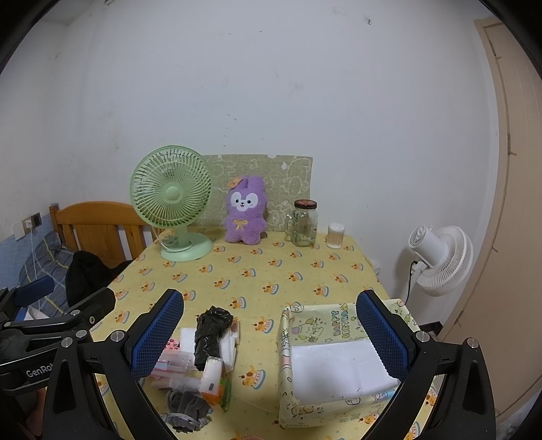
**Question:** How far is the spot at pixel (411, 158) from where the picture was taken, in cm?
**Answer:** 63.7 cm.

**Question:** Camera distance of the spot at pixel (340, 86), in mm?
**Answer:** 561 mm.

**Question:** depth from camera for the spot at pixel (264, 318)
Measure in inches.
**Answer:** 15.0 in.

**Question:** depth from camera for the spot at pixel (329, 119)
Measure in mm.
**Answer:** 614 mm.

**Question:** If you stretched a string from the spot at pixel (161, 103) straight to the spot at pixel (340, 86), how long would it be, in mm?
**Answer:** 654 mm.

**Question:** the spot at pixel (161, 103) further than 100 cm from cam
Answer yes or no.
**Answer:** No.

